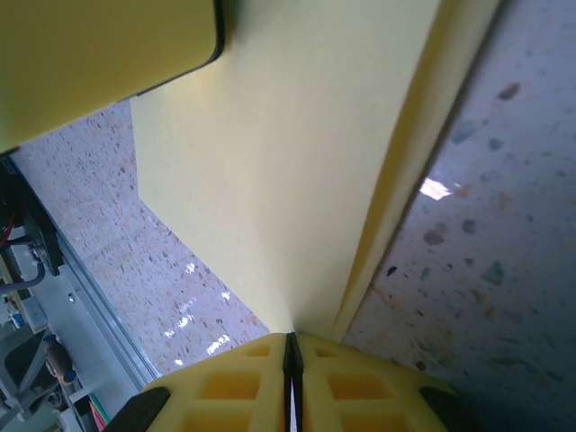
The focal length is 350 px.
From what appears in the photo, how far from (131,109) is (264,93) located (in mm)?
65

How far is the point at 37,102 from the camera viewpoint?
1.79 inches

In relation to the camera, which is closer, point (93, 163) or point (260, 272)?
point (260, 272)

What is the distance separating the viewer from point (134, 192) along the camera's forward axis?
13.8 centimetres

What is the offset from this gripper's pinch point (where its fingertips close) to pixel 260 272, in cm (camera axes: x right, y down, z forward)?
(-0.9, -2.1, 0.1)

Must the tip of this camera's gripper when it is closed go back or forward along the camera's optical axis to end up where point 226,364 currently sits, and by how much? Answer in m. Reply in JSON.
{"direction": "back", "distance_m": 0.022}

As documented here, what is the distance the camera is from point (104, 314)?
0.879 feet

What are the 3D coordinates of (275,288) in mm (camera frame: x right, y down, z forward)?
(-3, 18, 91)

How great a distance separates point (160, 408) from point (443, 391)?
0.155 feet

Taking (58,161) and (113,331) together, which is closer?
(58,161)

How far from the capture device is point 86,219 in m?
0.207

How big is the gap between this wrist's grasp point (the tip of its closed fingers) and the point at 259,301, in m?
0.016

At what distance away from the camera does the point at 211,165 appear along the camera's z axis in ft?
0.304

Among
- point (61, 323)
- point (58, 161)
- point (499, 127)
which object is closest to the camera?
point (499, 127)

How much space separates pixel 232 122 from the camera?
8.0cm

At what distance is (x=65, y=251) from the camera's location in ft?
0.973

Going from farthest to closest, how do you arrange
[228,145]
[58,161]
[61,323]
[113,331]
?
[61,323], [113,331], [58,161], [228,145]

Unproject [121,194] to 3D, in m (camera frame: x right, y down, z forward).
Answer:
(-0.073, -0.011, 0.151)

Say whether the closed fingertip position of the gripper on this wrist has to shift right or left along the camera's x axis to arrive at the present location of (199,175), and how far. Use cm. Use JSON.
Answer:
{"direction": "left", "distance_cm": 2.7}

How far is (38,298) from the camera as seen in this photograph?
0.656 meters

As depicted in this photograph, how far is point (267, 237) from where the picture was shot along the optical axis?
0.086m

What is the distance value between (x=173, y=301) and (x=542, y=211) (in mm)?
140

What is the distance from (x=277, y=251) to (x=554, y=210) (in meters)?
0.056

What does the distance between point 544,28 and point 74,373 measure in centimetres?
78.1

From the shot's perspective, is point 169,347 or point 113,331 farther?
point 113,331

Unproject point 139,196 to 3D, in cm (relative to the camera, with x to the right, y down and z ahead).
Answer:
(-5.7, -0.9, 13.5)
